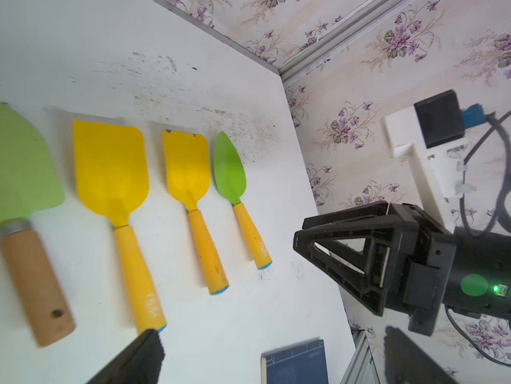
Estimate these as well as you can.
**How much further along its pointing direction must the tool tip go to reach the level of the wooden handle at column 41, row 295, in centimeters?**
About 6.8 centimeters along the axis.

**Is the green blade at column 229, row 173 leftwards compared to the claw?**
Yes

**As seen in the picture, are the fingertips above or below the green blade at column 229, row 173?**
In the picture, the fingertips are below the green blade at column 229, row 173.

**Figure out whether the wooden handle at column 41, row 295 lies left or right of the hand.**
The answer is left.

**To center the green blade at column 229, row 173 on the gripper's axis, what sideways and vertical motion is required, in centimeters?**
Shift 7.9 centimeters left and 5.3 centimeters down.

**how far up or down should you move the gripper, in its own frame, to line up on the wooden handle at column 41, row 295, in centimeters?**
Go 4.9 centimeters down.

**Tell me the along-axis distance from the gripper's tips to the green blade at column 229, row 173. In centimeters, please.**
31.6 centimeters forward.

